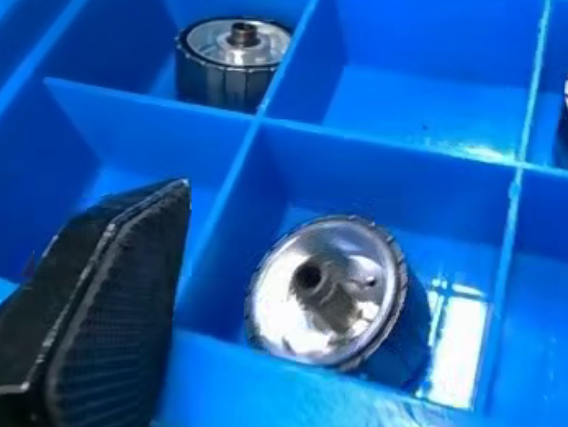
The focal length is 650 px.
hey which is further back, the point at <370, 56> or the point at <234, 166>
point at <370, 56>

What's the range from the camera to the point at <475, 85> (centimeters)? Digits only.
16.4

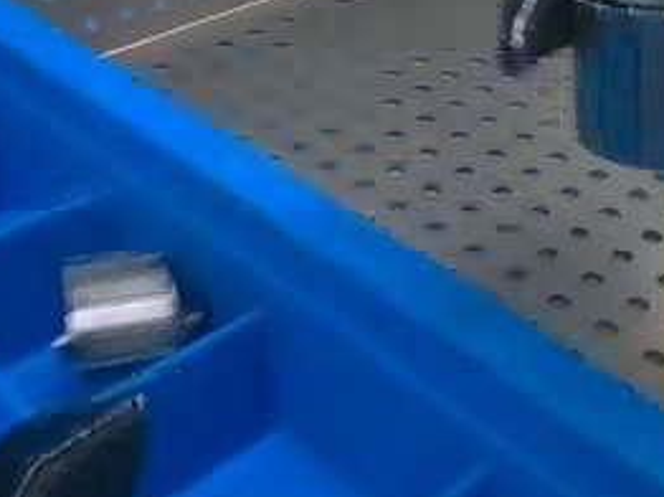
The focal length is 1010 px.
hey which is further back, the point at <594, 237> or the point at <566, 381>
point at <594, 237>

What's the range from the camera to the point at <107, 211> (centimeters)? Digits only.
21.9

